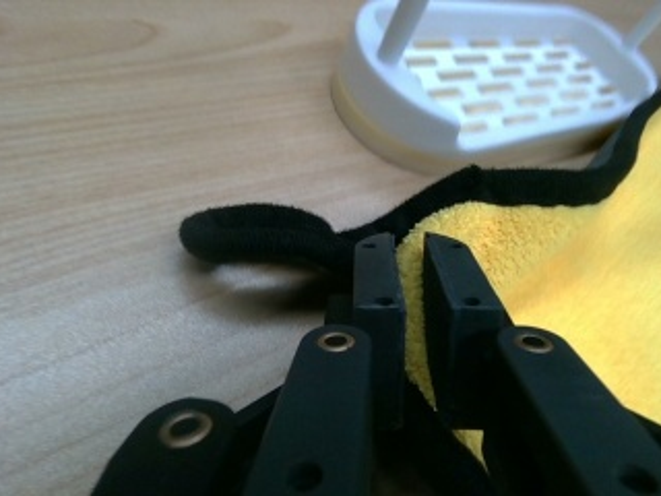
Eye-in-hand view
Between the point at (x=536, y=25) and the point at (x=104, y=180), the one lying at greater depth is the point at (x=536, y=25).
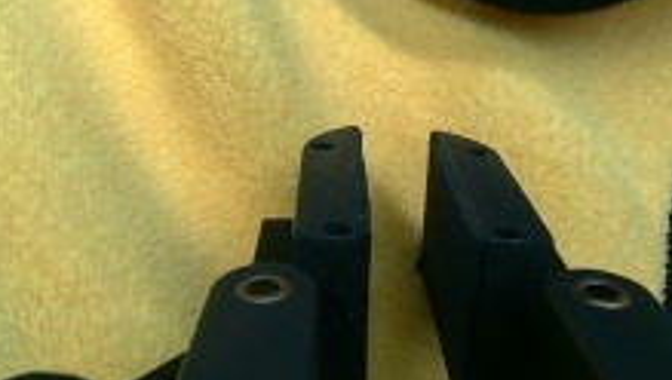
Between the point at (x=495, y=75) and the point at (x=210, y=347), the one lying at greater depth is the point at (x=495, y=75).
